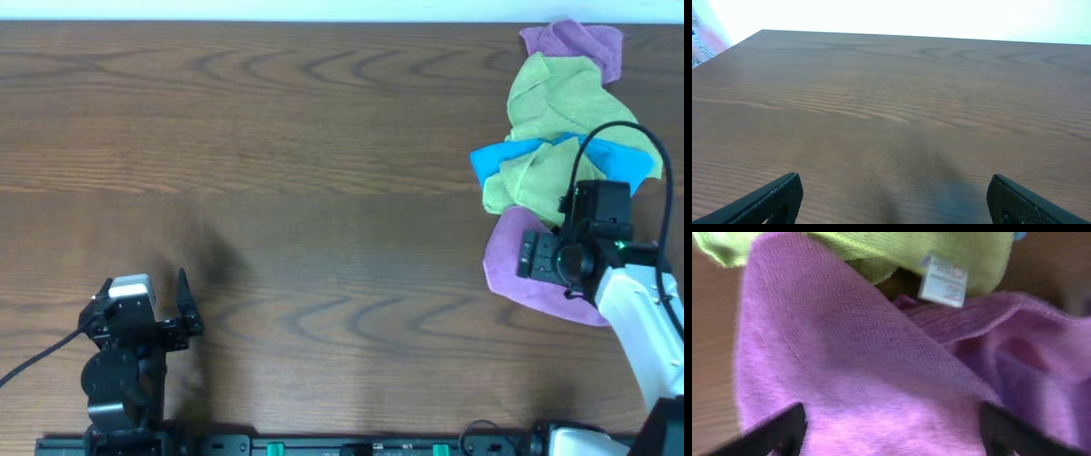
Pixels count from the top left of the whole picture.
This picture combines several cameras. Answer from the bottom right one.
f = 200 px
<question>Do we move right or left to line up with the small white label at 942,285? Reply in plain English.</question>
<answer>I'm going with right.</answer>
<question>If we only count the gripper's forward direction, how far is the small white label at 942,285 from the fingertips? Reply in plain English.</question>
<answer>Approx. 1.2 in.</answer>
